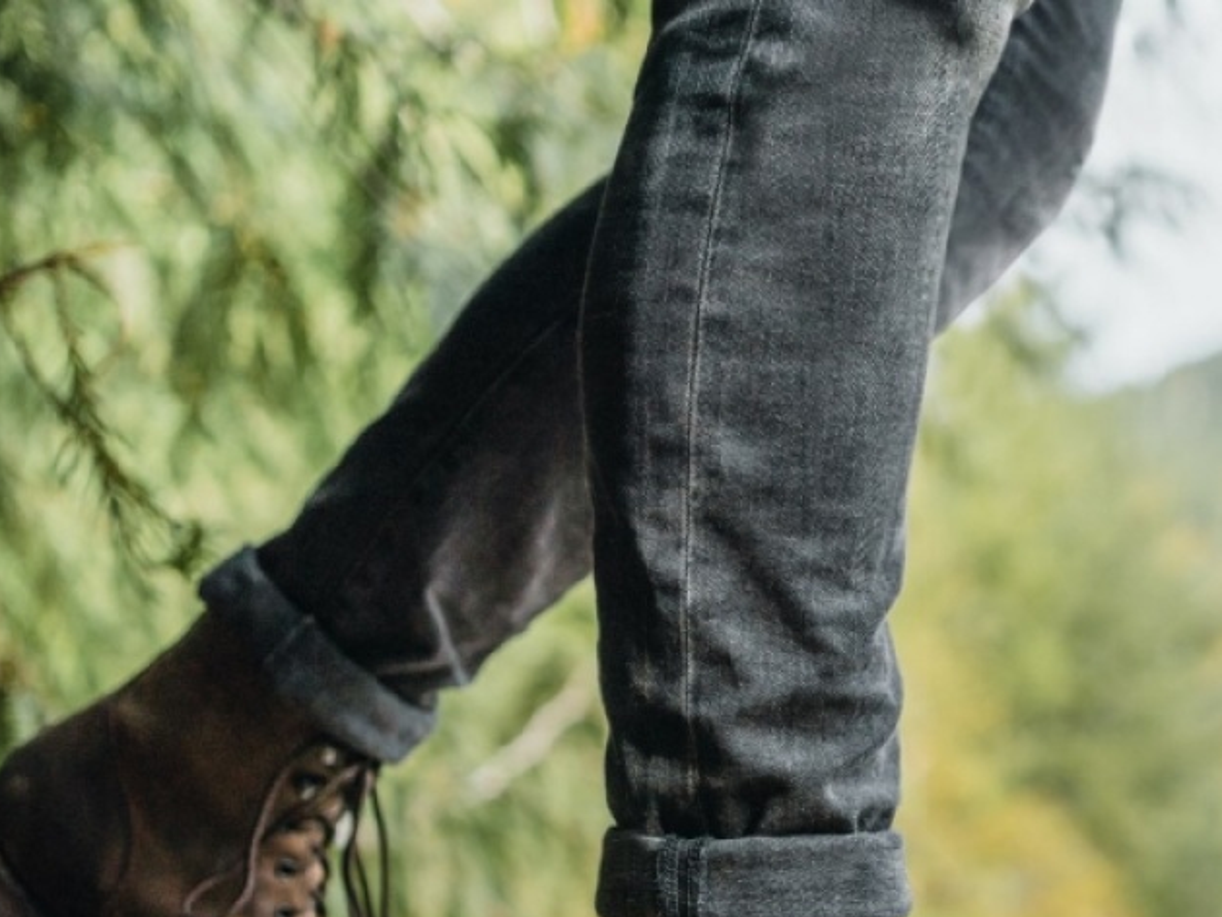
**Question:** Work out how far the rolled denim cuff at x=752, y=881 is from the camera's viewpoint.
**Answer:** approximately 0.994 meters

